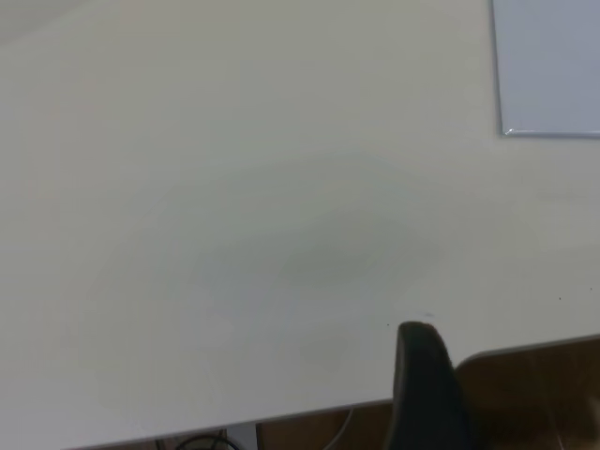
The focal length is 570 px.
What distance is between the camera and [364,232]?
50.8 centimetres

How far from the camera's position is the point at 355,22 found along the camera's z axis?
1.997ft

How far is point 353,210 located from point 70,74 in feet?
1.129

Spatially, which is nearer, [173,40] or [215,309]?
[215,309]

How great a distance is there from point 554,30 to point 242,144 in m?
0.328

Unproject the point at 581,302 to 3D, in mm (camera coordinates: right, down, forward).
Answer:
(221, 57, 465)

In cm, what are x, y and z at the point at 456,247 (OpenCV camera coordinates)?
(12.8, 1.3, 49.3)

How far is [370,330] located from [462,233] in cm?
11.8

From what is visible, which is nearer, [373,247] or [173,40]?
[373,247]

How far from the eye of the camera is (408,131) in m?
0.547

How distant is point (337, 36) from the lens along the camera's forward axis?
60.4cm

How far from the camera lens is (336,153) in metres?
0.544

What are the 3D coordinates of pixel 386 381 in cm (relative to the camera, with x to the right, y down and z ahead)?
(6.3, 11.8, 45.4)

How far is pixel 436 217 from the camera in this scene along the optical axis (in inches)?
19.96

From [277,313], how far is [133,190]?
188mm

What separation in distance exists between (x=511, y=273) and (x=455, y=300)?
53 millimetres

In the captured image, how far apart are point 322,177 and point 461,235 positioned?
0.137 metres

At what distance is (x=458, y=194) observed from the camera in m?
0.514

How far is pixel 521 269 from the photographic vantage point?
1.576 ft

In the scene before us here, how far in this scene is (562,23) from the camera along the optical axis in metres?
0.575
